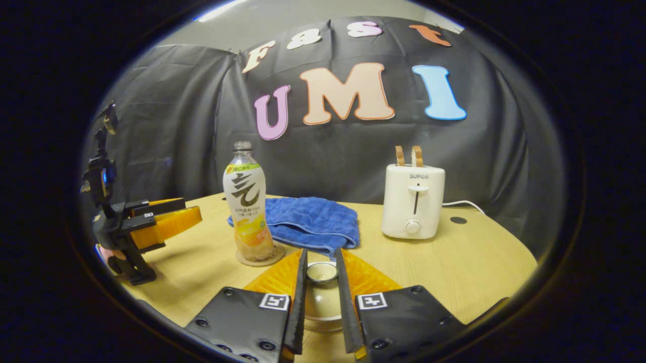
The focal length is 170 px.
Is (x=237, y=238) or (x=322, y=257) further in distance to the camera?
(x=322, y=257)

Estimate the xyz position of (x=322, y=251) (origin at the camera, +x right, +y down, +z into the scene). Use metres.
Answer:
(-0.001, 0.150, 0.292)

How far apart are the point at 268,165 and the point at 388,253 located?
804 mm

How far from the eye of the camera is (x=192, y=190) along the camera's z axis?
2.614ft

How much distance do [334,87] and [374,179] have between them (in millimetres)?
522

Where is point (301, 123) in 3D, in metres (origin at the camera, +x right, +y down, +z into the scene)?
(-0.107, -0.345, 0.740)

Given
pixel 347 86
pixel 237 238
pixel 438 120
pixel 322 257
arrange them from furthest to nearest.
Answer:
pixel 347 86, pixel 438 120, pixel 322 257, pixel 237 238

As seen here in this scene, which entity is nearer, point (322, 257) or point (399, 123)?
point (322, 257)

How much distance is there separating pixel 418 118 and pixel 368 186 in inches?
15.90

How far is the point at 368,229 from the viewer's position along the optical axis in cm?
41.2

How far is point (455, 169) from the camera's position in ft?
1.602

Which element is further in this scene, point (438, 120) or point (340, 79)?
point (340, 79)

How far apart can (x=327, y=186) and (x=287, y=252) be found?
0.512 metres

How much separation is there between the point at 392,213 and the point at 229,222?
1.437ft

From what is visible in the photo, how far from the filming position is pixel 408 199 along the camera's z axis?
0.313 m

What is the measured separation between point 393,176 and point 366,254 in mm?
197

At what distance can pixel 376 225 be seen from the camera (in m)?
0.437

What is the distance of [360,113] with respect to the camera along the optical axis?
623mm

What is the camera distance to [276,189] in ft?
2.935

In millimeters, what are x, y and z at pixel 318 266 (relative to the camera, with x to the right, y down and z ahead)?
(-4, 80, 123)

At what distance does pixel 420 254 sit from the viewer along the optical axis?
0.256 m

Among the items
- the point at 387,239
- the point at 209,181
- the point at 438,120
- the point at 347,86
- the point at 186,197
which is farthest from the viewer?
the point at 209,181

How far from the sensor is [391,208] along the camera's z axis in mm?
339
